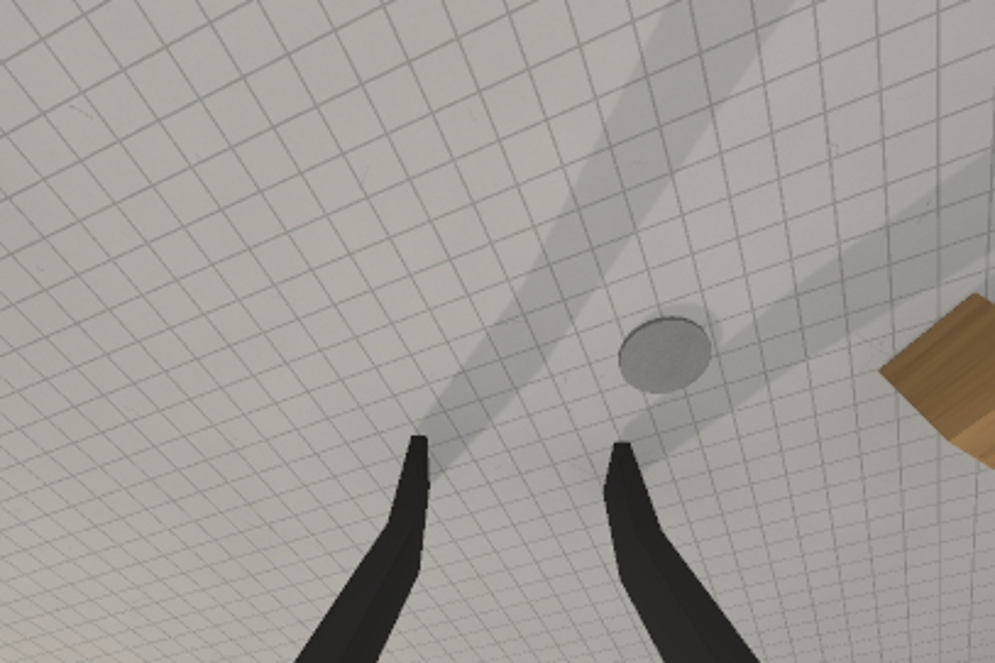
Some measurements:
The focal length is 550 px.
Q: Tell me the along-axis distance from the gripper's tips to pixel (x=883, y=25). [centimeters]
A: 0.8 centimetres.
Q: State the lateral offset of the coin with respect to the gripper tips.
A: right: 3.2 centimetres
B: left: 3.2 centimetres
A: A
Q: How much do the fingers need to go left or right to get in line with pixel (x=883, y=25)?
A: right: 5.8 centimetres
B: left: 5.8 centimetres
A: A
